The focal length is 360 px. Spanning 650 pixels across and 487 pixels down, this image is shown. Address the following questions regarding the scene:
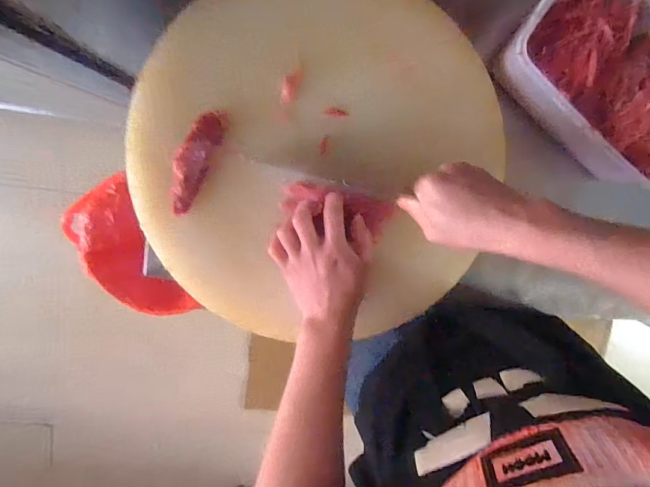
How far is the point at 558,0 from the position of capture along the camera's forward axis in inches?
14.04

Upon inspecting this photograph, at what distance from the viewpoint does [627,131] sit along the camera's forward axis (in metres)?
0.402

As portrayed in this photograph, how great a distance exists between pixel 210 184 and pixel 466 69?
318mm

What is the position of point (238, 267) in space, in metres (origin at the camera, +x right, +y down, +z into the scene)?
(-0.101, 0.027, 0.438)

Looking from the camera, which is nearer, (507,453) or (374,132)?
(507,453)

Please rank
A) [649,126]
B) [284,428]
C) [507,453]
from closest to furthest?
1. [507,453]
2. [284,428]
3. [649,126]

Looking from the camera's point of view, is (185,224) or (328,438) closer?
(328,438)

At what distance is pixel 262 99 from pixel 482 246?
27.5 cm

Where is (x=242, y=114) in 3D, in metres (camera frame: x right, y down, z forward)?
(-0.090, -0.141, 0.396)

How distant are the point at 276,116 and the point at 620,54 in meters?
0.409

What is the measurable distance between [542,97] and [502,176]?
0.317ft

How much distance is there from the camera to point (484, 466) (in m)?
0.253

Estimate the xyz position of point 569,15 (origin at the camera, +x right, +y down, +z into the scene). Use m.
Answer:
(0.267, -0.250, 0.367)

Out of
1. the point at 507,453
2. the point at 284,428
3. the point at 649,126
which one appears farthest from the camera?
the point at 649,126

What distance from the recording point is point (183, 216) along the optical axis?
40.8cm

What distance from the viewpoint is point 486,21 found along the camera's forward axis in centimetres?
44.9

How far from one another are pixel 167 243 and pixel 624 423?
42.4cm

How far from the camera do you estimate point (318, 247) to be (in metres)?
0.388

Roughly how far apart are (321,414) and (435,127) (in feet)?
1.079

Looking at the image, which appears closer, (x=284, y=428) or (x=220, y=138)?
(x=284, y=428)

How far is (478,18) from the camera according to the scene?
45.2cm

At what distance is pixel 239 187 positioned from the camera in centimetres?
41.4

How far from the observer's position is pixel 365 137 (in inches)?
16.01
